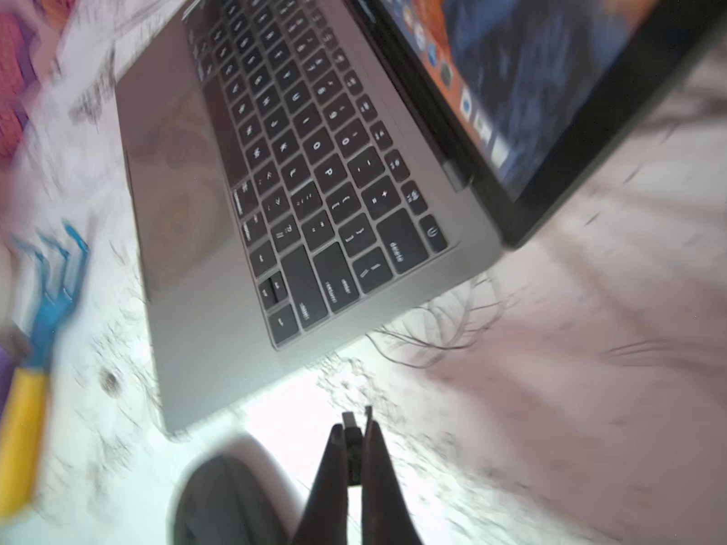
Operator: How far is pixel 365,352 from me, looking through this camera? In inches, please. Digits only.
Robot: 6.0
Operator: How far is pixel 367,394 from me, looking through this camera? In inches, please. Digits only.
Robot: 5.8
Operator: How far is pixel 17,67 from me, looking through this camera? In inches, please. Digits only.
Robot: 15.2
